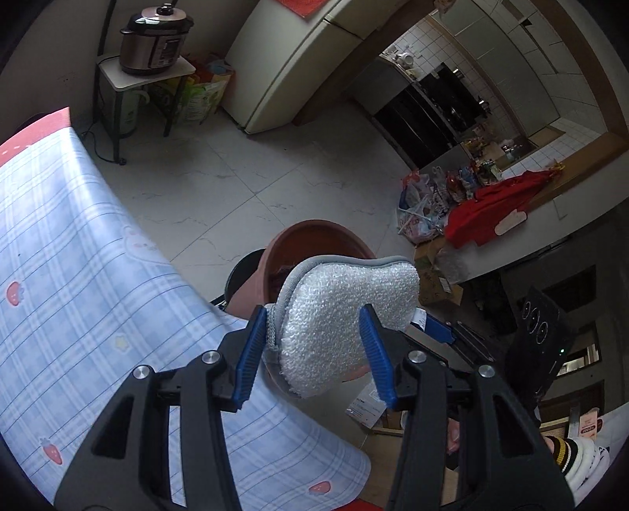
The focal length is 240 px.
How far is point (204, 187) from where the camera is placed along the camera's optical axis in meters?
1.053

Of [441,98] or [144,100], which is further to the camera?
[441,98]

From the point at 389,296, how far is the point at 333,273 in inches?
2.08

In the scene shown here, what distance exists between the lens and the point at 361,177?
6.382 feet

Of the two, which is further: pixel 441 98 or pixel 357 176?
pixel 441 98

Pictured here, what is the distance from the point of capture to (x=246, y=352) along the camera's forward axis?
81 mm

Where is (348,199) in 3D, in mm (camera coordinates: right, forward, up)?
(242, 1699, 378)

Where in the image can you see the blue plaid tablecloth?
(79, 283)

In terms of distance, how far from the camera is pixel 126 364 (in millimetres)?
141

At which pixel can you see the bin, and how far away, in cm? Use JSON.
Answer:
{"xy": [315, 236], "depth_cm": 40.5}

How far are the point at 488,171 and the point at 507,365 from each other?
2417 millimetres

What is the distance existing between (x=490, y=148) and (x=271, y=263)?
127.63 inches

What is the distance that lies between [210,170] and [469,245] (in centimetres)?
182.2

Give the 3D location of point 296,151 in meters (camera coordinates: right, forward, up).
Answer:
(-0.128, 1.563, 0.692)

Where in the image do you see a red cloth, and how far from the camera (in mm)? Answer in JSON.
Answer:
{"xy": [491, 201], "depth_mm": 1324}

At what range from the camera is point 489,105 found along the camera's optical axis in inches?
83.16

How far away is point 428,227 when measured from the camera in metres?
1.824

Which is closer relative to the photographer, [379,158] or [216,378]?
[216,378]

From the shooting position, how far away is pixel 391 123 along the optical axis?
2587 mm

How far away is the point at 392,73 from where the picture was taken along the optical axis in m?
2.152

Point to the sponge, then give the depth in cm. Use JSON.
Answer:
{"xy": [346, 311], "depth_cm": 14.9}
